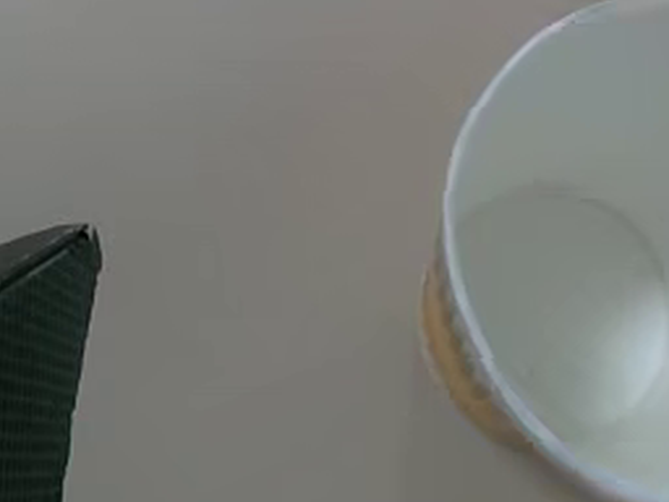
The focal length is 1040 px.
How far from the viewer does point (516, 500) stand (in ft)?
0.691

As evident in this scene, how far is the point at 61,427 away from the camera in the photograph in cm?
9.5

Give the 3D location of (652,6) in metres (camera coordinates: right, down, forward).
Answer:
(0.043, -0.033, 0.137)

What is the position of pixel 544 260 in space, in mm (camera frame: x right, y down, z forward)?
(45, 2, 221)

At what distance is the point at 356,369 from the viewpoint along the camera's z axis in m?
0.213

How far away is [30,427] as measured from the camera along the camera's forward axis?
0.084 m

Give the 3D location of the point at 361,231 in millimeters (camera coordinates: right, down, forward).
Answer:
(6, -4, 219)

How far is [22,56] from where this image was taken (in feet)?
0.718

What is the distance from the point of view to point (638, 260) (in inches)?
8.76

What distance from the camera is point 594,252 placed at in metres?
0.222

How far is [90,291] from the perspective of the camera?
0.338 feet

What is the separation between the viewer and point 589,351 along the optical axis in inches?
8.58
